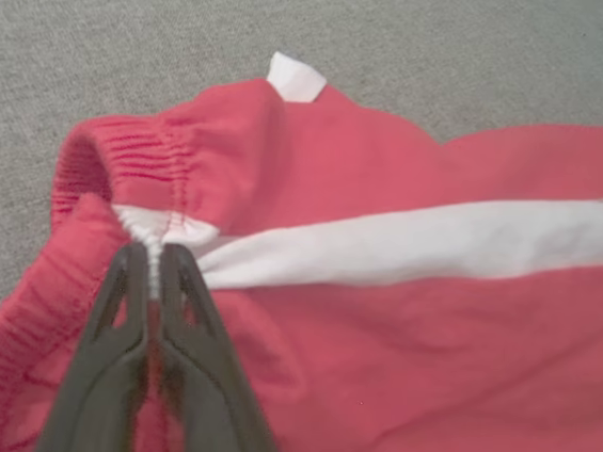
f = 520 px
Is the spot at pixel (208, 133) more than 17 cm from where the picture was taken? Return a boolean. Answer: false
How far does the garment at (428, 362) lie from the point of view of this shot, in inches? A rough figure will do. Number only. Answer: 5
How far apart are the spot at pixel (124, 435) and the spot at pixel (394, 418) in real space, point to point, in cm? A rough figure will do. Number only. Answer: 8
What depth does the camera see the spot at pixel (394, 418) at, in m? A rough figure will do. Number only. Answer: 0.13
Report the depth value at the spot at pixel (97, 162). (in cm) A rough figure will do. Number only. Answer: 11
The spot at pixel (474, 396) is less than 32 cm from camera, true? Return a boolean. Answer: true
